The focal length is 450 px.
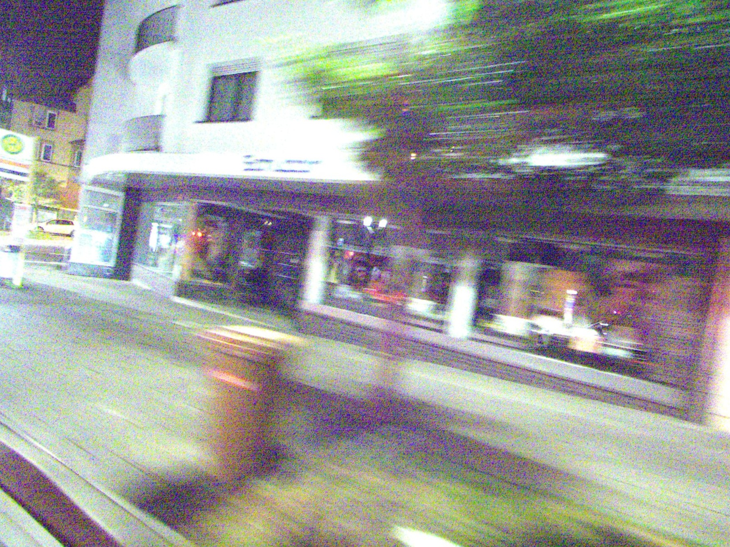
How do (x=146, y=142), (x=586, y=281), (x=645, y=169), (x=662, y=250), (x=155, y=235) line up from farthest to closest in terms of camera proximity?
(x=155, y=235), (x=146, y=142), (x=586, y=281), (x=662, y=250), (x=645, y=169)

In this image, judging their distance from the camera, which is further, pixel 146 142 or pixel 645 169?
pixel 146 142

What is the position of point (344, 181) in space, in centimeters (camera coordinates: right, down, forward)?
(-34, -150, 773)

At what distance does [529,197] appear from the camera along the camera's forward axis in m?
1.73

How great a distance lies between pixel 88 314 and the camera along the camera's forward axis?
28.3ft

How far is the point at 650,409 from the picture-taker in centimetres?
589

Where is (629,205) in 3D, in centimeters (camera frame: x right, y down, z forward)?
(107, -27, 176)

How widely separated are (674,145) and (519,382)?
5790 millimetres

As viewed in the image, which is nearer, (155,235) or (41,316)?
(41,316)

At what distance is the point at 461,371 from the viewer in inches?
292

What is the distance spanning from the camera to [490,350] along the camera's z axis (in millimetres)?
7296

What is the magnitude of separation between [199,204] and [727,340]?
473 inches

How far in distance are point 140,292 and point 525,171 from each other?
544 inches

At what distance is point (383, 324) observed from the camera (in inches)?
335

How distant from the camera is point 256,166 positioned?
29.4 feet

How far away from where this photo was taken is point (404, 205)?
6.74 ft

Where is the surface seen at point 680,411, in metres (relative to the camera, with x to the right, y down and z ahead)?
(4.21, 1.77, 5.69)

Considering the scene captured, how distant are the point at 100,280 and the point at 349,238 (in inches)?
357

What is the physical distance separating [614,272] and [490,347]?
7.52ft

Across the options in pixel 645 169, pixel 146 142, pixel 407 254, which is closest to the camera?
pixel 645 169

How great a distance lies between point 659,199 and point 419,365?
6038 mm

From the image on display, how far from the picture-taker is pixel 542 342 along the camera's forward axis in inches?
273

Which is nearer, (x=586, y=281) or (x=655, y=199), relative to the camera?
(x=655, y=199)
